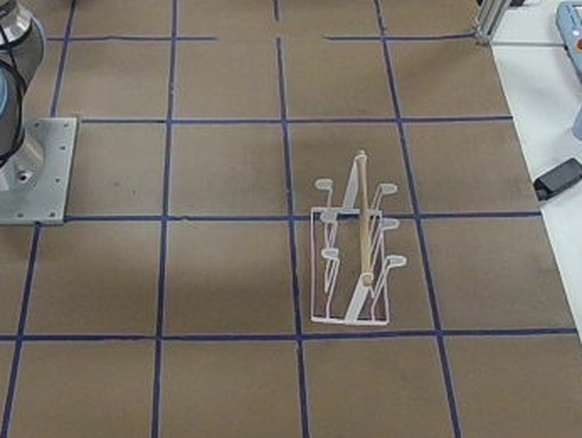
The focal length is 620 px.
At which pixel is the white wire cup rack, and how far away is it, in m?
(347, 240), 1.146 m
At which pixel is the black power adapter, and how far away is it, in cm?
(545, 186), 127.9 cm
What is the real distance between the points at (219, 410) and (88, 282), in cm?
33.1
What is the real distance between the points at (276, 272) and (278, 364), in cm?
17.4
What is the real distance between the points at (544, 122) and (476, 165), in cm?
29.1
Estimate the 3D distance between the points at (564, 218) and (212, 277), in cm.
73.6
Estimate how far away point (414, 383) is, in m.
1.022
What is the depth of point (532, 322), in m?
1.067
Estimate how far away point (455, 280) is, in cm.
111.0
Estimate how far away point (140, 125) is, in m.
1.294
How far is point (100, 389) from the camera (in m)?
1.019
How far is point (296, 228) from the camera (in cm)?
116.7
